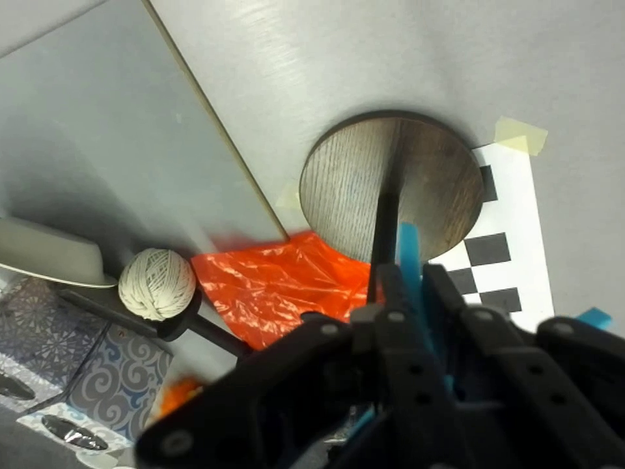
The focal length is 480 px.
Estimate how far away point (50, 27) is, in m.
0.397
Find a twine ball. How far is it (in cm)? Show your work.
Location: (158, 282)
Edges: (135, 313), (180, 256)
Span in pixels = √((180 − 135)² + (313 − 256)²) = 73 px
Physical span ≈ 7.9 cm
Depth = focal length × physical span / span in pixels = 480 × 7.9 / 73 = 51.9 cm
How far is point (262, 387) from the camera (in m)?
0.098
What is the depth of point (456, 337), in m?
0.130
